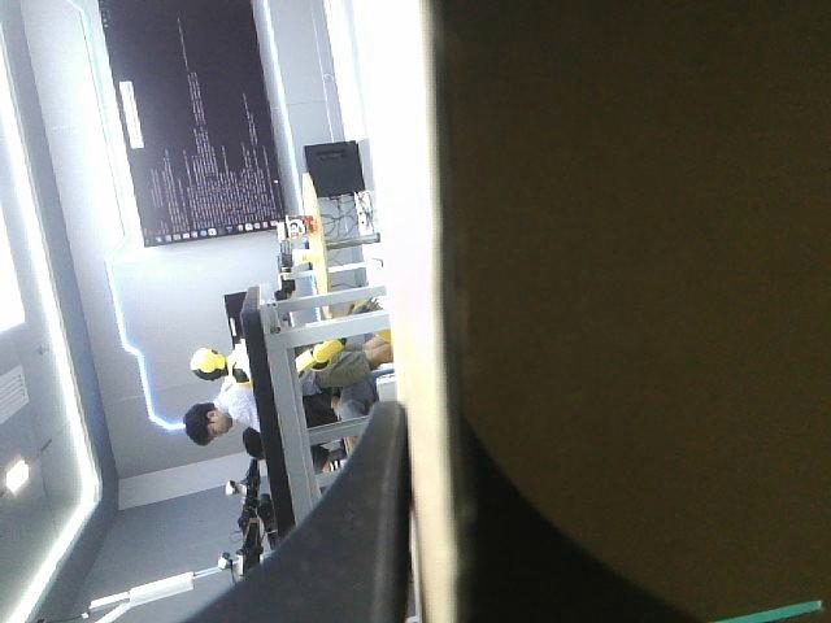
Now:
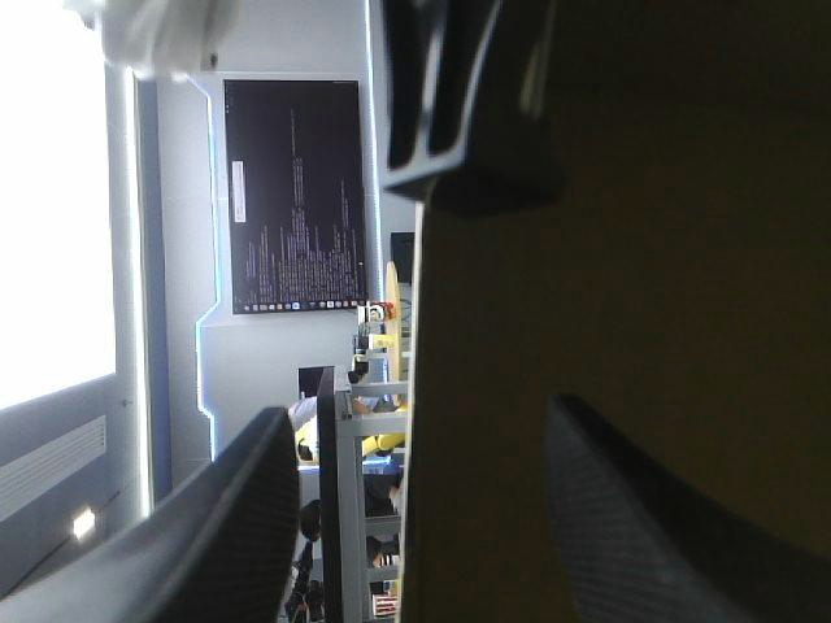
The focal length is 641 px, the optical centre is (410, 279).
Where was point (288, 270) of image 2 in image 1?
[198, 195]
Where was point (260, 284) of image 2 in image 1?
[170, 213]
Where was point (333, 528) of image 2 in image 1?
[275, 443]
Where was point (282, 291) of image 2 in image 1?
[194, 218]
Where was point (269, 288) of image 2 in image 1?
[180, 216]
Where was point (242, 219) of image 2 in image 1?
[139, 145]
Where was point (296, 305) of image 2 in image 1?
[212, 231]
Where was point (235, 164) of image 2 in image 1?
[123, 85]
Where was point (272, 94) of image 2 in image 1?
[152, 1]
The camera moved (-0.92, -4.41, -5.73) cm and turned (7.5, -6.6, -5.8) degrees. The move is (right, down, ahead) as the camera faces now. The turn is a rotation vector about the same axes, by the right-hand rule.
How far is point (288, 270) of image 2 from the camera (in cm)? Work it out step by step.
Match in image 1: (198, 195)
Lens distortion: small
With the camera's turn undone = (198, 195) rotated by (-7.5, 6.6, 5.8) degrees = (284, 264)
Disparity in y = 264 - 270 = -6 px, too small to triangulate
Depth ≈ 587.6 cm
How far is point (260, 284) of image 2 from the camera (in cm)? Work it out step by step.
Match in image 1: (170, 213)
Lens distortion: small
With the camera's turn undone = (170, 213) rotated by (-7.5, 6.6, 5.8) degrees = (256, 279)
Disparity in y = 279 - 284 = -5 px, too small to triangulate
Depth ≈ 583.2 cm
